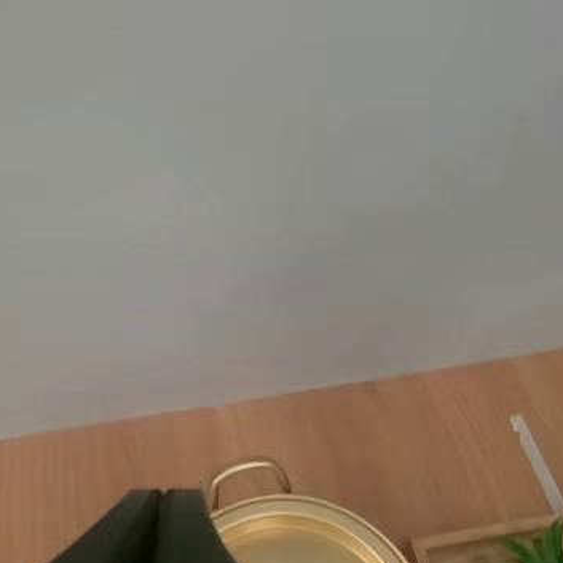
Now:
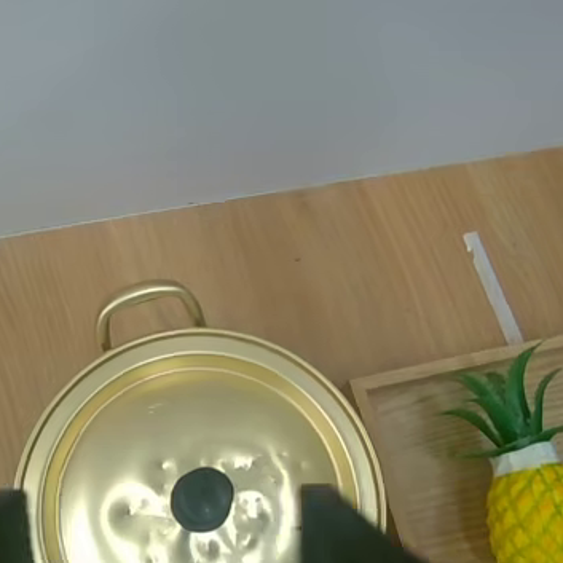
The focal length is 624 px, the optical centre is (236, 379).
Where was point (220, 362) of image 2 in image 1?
[303, 522]
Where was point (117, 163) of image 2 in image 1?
[227, 365]
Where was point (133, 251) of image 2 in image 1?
[235, 428]
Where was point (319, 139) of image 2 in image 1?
[384, 345]
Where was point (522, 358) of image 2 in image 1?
[557, 525]
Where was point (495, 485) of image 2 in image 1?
out of view
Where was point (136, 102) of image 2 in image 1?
[244, 326]
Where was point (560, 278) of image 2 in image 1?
out of view
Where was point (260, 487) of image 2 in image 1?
out of view
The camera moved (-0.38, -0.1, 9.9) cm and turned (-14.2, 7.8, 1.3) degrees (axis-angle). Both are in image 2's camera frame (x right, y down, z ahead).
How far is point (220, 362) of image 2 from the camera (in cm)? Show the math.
Match in image 1: (303, 522)
Lens distortion: small
Without the rotation = (303, 522) rotated by (14.2, -7.8, -1.3) degrees = (218, 364)
Disparity in x = 218 - 220 = -2 px, too small to triangulate
Estimated depth ~ 31.2 cm
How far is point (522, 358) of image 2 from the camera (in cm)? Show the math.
Match in image 1: (557, 525)
Lens distortion: small
Without the rotation = (557, 525) rotated by (14.2, -7.8, -1.3) degrees = (451, 358)
Disparity in x = 451 - 522 = -71 px
Pixels from centre = 451 - 236 = 215 px
Depth = (focal length * move right - pixels from centre * move ahead) / disparity = (624 * (-0.38) - 215 * 9.9) / (-71) = (-237.12 - 2128.5) / (-71) = -2365.62 / (-71) = 33.3 cm
